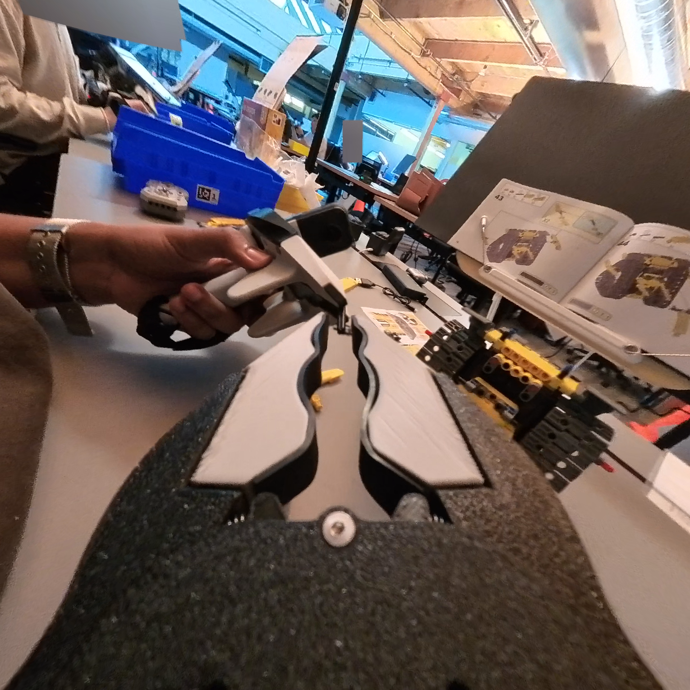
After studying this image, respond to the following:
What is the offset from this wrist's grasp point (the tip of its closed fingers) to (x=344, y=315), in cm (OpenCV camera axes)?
(0.0, -0.2, 0.6)

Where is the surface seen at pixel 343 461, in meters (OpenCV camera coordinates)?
(-0.002, 0.095, 0.235)

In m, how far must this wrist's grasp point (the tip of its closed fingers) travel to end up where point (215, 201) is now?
0.575

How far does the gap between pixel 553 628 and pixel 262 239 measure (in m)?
0.224

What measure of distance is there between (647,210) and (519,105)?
26.8 cm

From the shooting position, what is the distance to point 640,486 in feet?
1.213

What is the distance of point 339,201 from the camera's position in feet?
10.417

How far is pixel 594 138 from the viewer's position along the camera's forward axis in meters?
0.397

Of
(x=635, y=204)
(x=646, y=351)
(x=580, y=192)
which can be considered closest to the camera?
(x=646, y=351)

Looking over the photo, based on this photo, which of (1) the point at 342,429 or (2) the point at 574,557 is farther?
(1) the point at 342,429

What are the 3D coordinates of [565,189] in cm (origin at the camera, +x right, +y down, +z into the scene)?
(30.6, -21.6, 40.2)

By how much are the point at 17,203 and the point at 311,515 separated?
1.253m

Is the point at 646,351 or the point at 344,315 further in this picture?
the point at 646,351

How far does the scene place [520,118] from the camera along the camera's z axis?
0.462 metres

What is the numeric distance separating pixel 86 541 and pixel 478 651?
186 mm

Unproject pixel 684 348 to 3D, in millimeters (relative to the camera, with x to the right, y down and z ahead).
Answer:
(363, 3, 310)

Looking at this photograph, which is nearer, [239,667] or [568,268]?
[239,667]

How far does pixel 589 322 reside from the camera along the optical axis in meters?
0.347

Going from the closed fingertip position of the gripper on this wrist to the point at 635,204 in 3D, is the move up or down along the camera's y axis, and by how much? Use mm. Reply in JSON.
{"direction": "up", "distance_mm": 158}

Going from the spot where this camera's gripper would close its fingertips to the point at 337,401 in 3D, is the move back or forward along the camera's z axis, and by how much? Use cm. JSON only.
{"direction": "forward", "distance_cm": 13.7}

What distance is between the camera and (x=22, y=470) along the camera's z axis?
138mm

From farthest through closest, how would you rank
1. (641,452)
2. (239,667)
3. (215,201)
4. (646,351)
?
(215,201) → (641,452) → (646,351) → (239,667)

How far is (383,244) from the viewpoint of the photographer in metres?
0.801

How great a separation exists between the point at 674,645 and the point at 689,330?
0.935ft

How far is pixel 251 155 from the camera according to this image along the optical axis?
3.062ft

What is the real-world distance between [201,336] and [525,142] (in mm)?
546

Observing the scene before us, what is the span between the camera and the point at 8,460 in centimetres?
13.1
